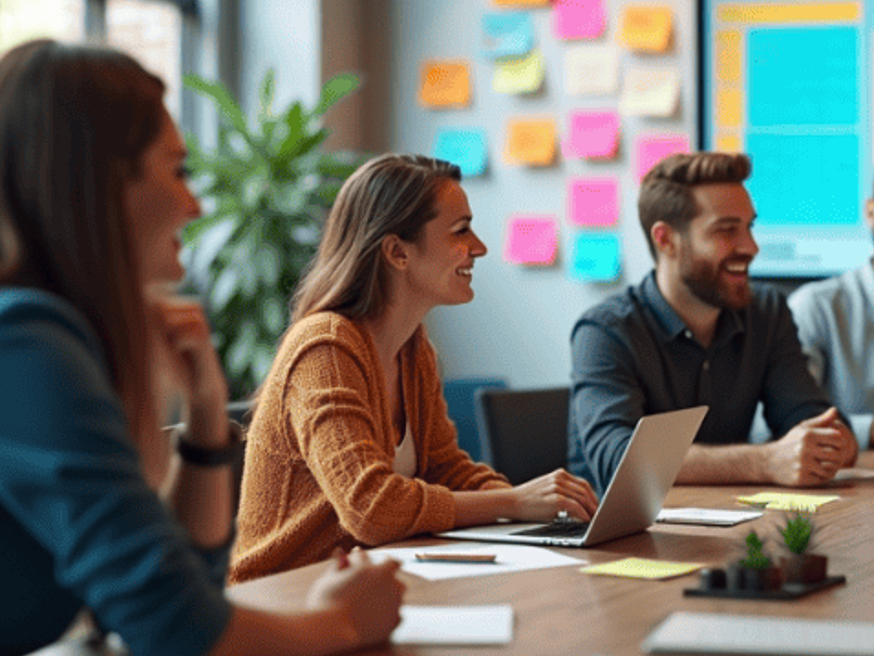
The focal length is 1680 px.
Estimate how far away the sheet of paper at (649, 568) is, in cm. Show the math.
Edges: (581, 569), (702, 565)
True span ≈ 15.9 cm
Span in the image = √((702 − 581)² + (569 − 565)²) = 121 px
Depth = focal length × true span / span in the image = 1680 × 15.9 / 121 = 220.8 cm
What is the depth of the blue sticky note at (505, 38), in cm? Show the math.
Edges: (482, 36), (536, 36)
True span ≈ 18.1 cm
Span in the image = 536 − 482 = 54 px
Depth = focal length × true span / span in the image = 1680 × 18.1 / 54 = 563.1 cm
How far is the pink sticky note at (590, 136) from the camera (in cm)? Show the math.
Edges: (566, 137), (620, 137)
True span ≈ 17.5 cm
Span in the image = 620 − 566 = 54 px
Depth = focal length × true span / span in the image = 1680 × 17.5 / 54 = 544.4 cm
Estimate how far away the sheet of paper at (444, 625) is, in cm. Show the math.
Edges: (395, 629), (513, 629)
True span ≈ 12.9 cm
Span in the image = 513 − 395 = 118 px
Depth = focal length × true span / span in the image = 1680 × 12.9 / 118 = 183.7 cm
